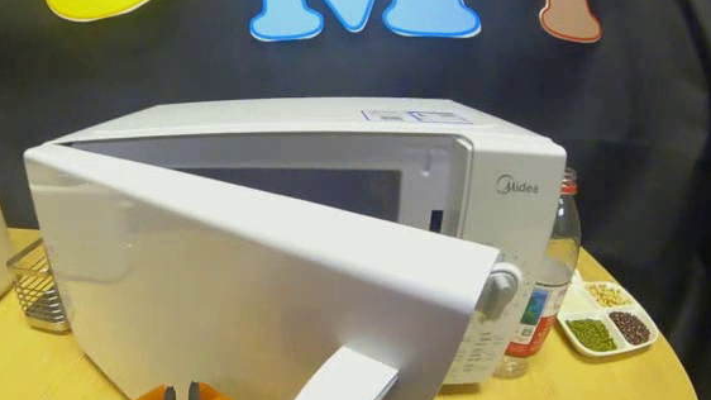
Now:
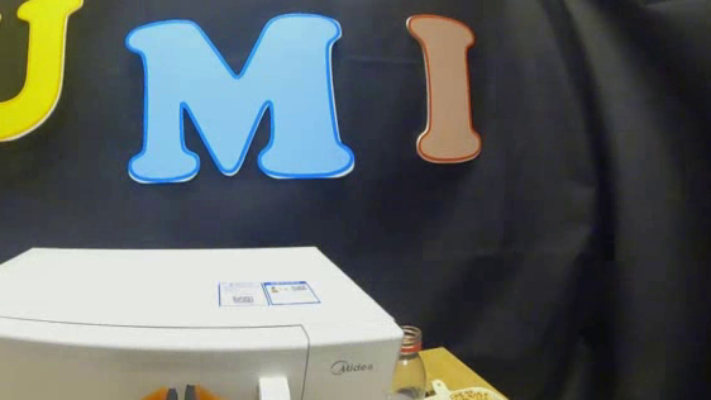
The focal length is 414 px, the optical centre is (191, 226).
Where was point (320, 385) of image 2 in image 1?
[483, 206]
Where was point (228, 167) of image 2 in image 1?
[353, 24]
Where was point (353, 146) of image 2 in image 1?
[477, 10]
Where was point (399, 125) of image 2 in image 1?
[518, 1]
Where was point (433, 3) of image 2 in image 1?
out of view
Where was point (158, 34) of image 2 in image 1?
out of view
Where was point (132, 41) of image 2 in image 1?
out of view
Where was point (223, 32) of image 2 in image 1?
out of view
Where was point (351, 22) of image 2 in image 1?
out of view
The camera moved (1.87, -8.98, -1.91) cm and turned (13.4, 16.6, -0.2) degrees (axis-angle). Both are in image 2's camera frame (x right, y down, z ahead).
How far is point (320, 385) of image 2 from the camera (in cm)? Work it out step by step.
Same point in image 1: (483, 206)
Lens distortion: too large to triangulate
Depth ≈ 26.5 cm
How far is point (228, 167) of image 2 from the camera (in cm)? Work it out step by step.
Same point in image 1: (353, 24)
Lens distortion: too large to triangulate
Depth ≈ 62.9 cm
